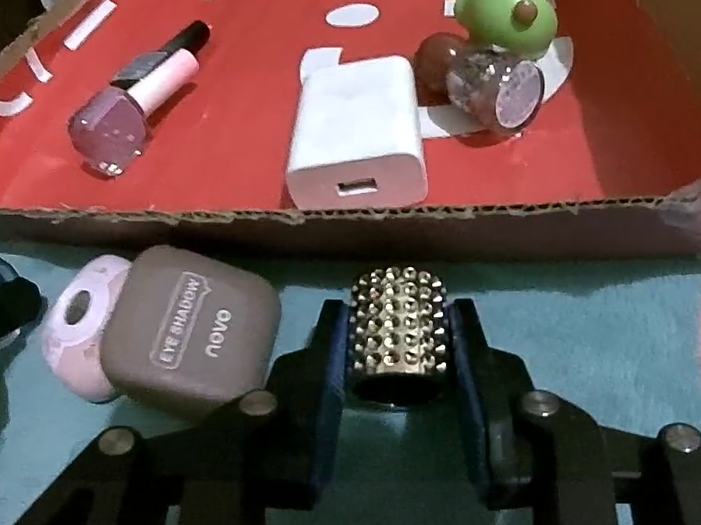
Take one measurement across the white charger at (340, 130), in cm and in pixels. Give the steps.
Real span ≈ 4.4 cm
Endpoints: (293, 132), (421, 128)
Span in pixels = √((421 − 293)² + (132 − 128)²) = 128 px
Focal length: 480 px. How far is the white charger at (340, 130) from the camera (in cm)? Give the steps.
Depth = focal length × real span ÷ span in pixels = 480 × 4.4 ÷ 128 = 16.5 cm
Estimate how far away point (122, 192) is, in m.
0.198
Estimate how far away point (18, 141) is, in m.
0.221
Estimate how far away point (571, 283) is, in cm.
13.6
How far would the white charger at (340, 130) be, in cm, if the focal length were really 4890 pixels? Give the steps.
Depth = focal length × real span ÷ span in pixels = 4890 × 4.4 ÷ 128 = 168.1 cm
